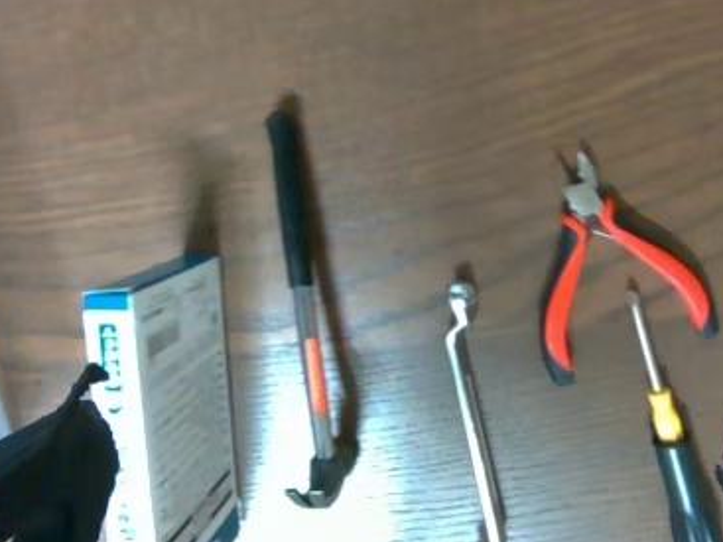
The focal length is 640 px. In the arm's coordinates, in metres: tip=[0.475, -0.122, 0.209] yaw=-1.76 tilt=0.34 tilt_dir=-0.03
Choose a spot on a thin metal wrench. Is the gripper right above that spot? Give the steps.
Thin metal wrench: at (461, 290)
Where the gripper would land: (440, 248)
Error right in the image ~ 0.010 m
Error up in the image ~ -0.019 m
Image right, in the arm's axes = (cos(yaw), sin(yaw)) = (cos(-1.76), sin(-1.76)) = (-0.188, -0.982)
Image up, in the arm's axes = (-sin(yaw), cos(yaw)) = (0.982, -0.188)
Move = error right * image right + error up * image up = 0.010 * (-0.188, -0.982) + (-0.019) * (0.982, -0.188) = (-0.021, -0.006) m
Target = tip + move = (0.475, -0.122) + (-0.021, -0.006) = (0.454, -0.128) m
Length of the move = sqrt((-0.021)**2 + (-0.006)**2) = 0.022 m
Lined up (within 0.02 m)? 0.022 >= 0.02, so no
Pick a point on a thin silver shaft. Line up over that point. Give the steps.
Thin silver shaft: at (637, 300)
Where the gripper would land: (440, 248)
Error right in the image ~ 0.094 m
Error up in the image ~ -0.024 m
Image right, in the arm's axes = (cos(yaw), sin(yaw)) = (cos(-1.76), sin(-1.76)) = (-0.188, -0.982)
Image up, in the arm's axes = (-sin(yaw), cos(yaw)) = (0.982, -0.188)
Move = error right * image right + error up * image up = 0.094 * (-0.188, -0.982) + (-0.024) * (0.982, -0.188) = (-0.041, -0.088) m
Target = tip + move = (0.475, -0.122) + (-0.041, -0.088) = (0.434, -0.210) m
Length of the move = sqrt((-0.041)**2 + (-0.088)**2) = 0.097 m
Lined up before moving (within 0.02 m)? 0.097 >= 0.02, so no
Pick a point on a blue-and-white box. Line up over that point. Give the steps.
Blue-and-white box: at (154, 312)
Where the gripper would land: (440, 248)
Error right in the image ~ -0.116 m
Error up in the image ~ -0.019 m
Image right, in the arm's axes = (cos(yaw), sin(yaw)) = (cos(-1.76), sin(-1.76)) = (-0.188, -0.982)
Image up, in the arm's axes = (-sin(yaw), cos(yaw)) = (0.982, -0.188)
Move = error right * image right + error up * image up = -0.116 * (-0.188, -0.982) + (-0.019) * (0.982, -0.188) = (0.003, 0.117) m
Target = tip + move = (0.475, -0.122) + (0.003, 0.117) = (0.478, -0.005) m
Length of the move = sqrt(0.003**2 + 0.117**2) = 0.117 m
Lined up before moving (within 0.02 m)? 0.117 >= 0.02, so no
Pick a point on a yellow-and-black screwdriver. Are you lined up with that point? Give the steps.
Yellow-and-black screwdriver: at (692, 509)
Where the gripper would land: (440, 248)
Error right in the image ~ 0.120 m
Error up in the image ~ -0.121 m
Image right, in the arm's axes = (cos(yaw), sin(yaw)) = (cos(-1.76), sin(-1.76)) = (-0.188, -0.982)
Image up, in the arm's axes = (-sin(yaw), cos(yaw)) = (0.982, -0.188)
Move = error right * image right + error up * image up = 0.120 * (-0.188, -0.982) + (-0.121) * (0.982, -0.188) = (-0.141, -0.095) m
Target = tip + move = (0.475, -0.122) + (-0.141, -0.095) = (0.334, -0.217) m
Length of the move = sqrt((-0.141)**2 + (-0.095)**2) = 0.170 m
Lined up (within 0.02 m)? 0.170 >= 0.02, so no
